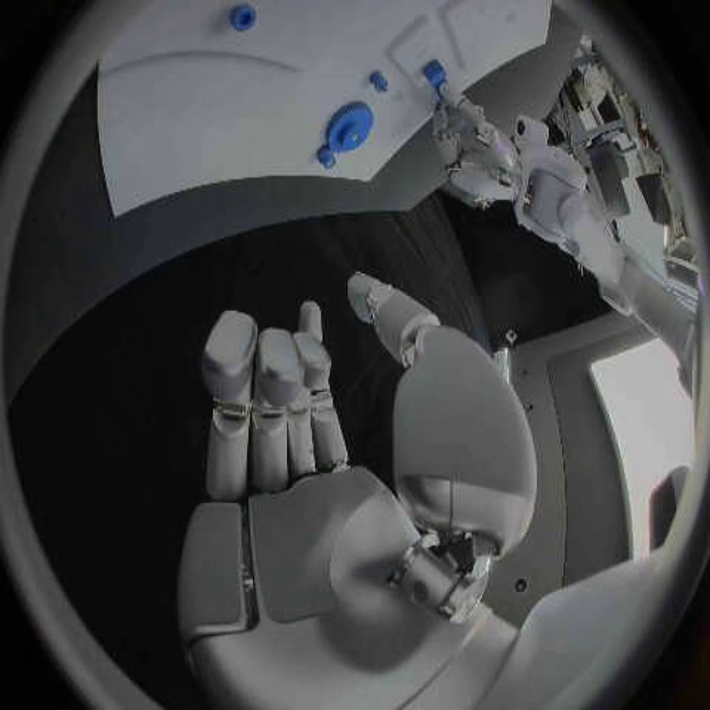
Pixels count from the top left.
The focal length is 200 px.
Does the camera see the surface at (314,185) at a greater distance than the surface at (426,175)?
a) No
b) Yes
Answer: a)
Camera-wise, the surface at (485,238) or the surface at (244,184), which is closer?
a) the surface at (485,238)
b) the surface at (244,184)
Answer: b)
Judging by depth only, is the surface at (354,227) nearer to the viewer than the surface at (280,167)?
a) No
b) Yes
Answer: a)
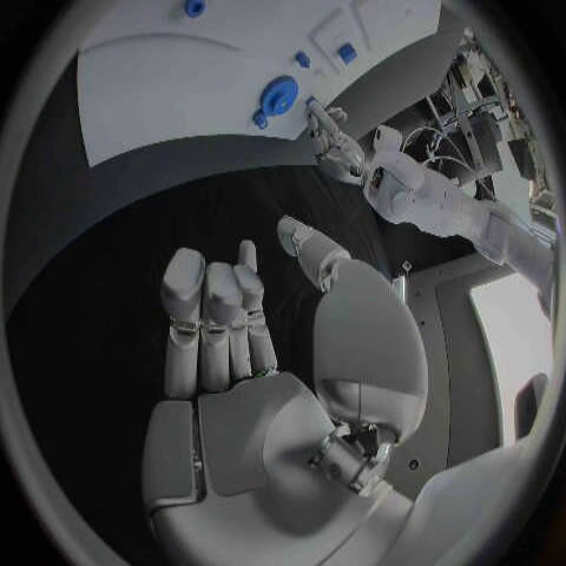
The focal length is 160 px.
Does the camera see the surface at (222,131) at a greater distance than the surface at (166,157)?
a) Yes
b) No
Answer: a)
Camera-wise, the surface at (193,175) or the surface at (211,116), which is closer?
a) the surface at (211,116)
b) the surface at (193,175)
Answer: a)
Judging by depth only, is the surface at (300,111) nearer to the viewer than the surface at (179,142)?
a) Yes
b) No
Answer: b)
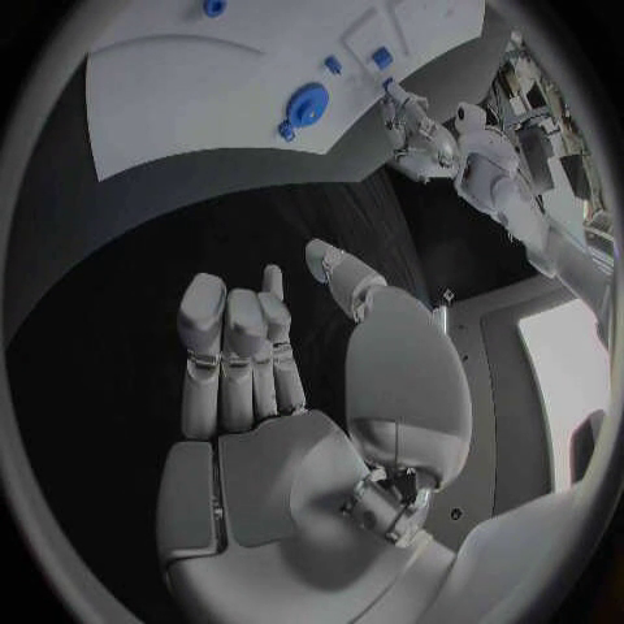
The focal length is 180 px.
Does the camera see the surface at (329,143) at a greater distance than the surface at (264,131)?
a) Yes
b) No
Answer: a)
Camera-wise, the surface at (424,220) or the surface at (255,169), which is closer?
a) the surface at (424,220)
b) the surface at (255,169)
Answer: b)
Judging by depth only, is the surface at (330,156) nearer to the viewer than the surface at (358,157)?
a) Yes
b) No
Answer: a)
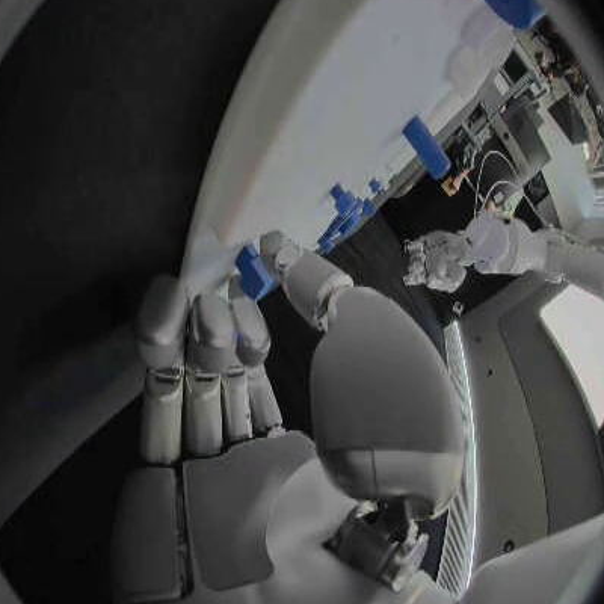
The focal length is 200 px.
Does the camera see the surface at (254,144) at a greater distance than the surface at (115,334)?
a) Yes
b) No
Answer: b)
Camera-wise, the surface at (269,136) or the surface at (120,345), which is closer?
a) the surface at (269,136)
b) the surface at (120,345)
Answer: a)
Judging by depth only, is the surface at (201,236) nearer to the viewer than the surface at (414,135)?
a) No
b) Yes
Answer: b)
